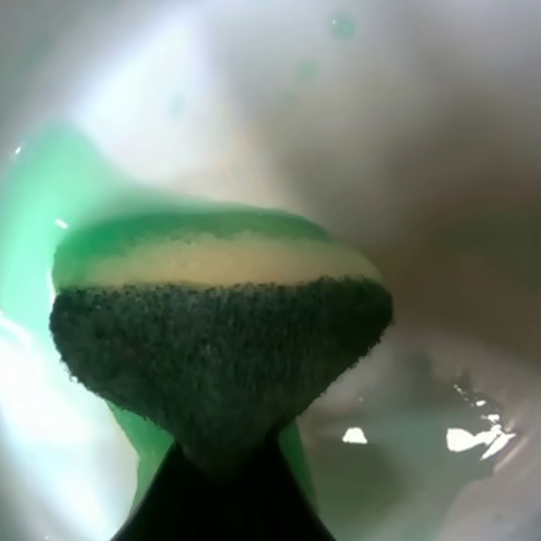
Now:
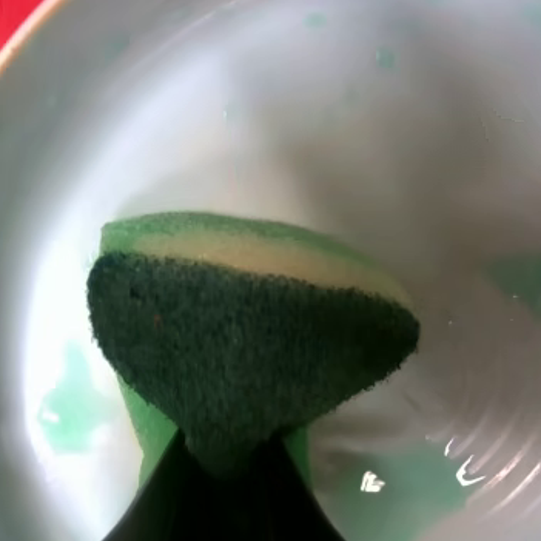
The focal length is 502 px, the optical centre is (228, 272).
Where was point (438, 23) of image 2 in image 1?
out of view
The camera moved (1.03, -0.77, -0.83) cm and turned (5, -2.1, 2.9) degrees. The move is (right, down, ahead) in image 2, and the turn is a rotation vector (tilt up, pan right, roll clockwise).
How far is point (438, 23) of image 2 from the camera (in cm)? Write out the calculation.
In image 1: out of view, so can't triangulate
Estimated depth: about 8.2 cm
